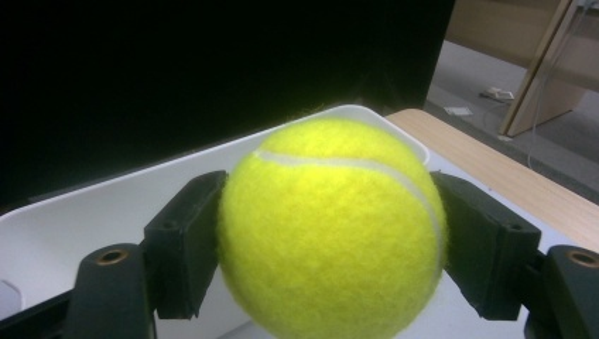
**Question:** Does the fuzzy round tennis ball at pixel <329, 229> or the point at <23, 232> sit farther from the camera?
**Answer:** The point at <23, 232>.

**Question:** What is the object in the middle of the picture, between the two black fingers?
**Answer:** A yellow tennis ball

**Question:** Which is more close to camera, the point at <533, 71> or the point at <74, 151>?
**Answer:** The point at <74, 151>.

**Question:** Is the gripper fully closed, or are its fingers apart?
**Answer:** The gripper's fingers are apart, closed around an object rather than fully shut.

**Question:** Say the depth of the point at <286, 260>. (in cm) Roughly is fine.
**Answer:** Approx. 6 cm.

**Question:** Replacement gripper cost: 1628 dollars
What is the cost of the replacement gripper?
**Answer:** The replacement gripper costs 1628 dollars.

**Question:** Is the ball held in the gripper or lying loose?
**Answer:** Held in the gripper

